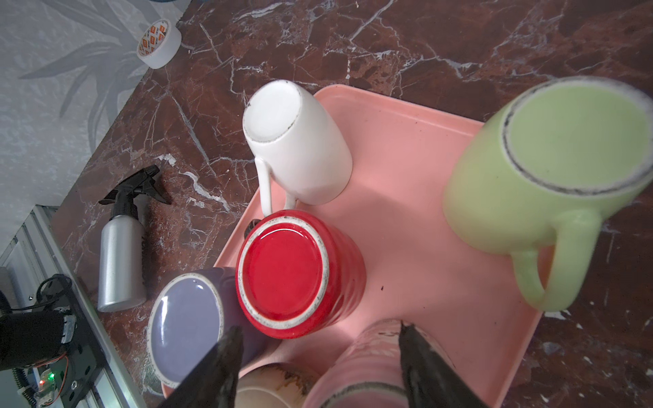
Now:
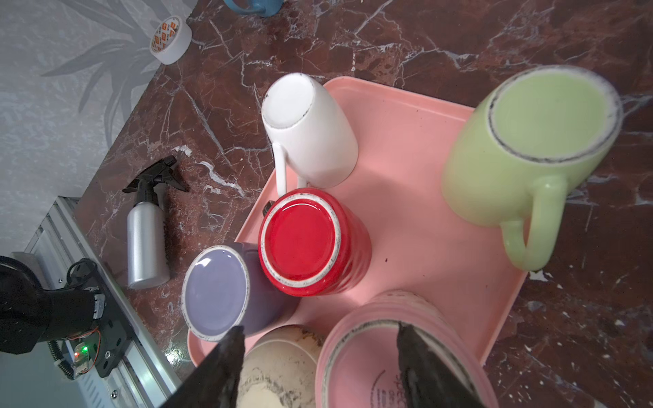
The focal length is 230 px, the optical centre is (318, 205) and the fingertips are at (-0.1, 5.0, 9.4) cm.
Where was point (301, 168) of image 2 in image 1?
[288, 184]
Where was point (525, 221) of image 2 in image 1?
[542, 254]
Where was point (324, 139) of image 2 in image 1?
[313, 153]
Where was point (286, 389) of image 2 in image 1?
out of view
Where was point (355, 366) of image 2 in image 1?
out of view
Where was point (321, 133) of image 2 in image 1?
[309, 147]
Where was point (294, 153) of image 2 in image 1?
[279, 169]
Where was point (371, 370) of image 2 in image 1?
out of view
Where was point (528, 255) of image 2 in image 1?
[548, 297]
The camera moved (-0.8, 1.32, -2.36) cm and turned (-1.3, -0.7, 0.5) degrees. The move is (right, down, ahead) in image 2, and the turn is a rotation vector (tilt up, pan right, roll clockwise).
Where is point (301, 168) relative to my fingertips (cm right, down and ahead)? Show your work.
Same point in image 1: (288, 184)
Lens distortion: small, but non-square pixels can throw off triangulation
Depth by eye: about 23.4 cm
Right of the camera: about -1.7 cm
Down from the camera: about -3.5 cm
From the fingertips = (right, down, depth) - fingertips = (-1.7, -3.5, 23.4) - (-0.1, 5.0, 9.4) = (-1.6, -8.5, 14.0) cm
Between the fingers? no
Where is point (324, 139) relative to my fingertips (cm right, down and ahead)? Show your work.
Same point in image 1: (313, 153)
Lens distortion: small, but non-square pixels can throw off triangulation
Depth by eye: about 21.1 cm
Right of the camera: about 0.6 cm
Down from the camera: about -5.7 cm
From the fingertips = (right, down, depth) - fingertips = (0.6, -5.7, 21.1) - (-0.1, 5.0, 9.4) = (0.7, -10.7, 11.7) cm
Between the fingers? no
